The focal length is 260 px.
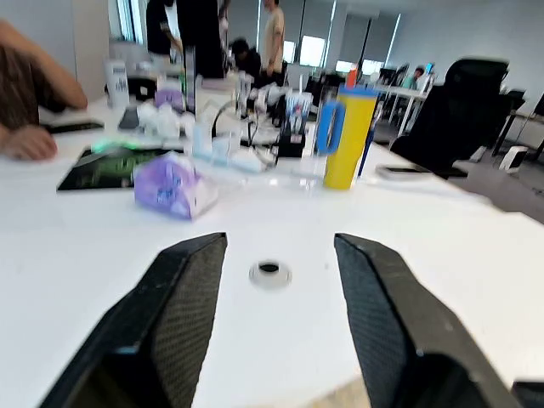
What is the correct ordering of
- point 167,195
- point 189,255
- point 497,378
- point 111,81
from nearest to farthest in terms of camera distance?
point 497,378, point 189,255, point 167,195, point 111,81

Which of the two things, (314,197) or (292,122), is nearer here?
(314,197)

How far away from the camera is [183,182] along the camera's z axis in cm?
43.8

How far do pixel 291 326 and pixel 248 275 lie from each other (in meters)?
0.09

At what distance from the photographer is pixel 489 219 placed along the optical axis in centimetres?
55.8

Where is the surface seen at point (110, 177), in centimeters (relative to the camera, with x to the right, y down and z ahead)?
(-35.8, -9.7, 55.5)

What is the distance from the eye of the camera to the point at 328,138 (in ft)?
1.83

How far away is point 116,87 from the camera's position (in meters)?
1.09

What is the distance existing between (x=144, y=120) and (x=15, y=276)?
0.65 m

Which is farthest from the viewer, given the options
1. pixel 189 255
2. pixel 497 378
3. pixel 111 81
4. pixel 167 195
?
pixel 111 81

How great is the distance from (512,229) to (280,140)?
59.5 centimetres

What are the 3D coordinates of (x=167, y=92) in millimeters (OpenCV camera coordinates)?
(-486, -579, 1146)

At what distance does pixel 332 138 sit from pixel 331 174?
0.09 m

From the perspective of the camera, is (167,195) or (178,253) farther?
(167,195)

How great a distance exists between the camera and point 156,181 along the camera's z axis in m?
0.45

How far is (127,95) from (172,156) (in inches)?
36.74

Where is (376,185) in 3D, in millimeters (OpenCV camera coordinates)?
(260, -95, 670)

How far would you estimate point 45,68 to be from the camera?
0.90 metres

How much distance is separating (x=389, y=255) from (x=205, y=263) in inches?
2.11

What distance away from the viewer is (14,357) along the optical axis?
217 millimetres

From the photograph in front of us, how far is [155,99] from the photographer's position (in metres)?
1.17

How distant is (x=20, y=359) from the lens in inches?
8.53

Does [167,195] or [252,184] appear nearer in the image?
[167,195]
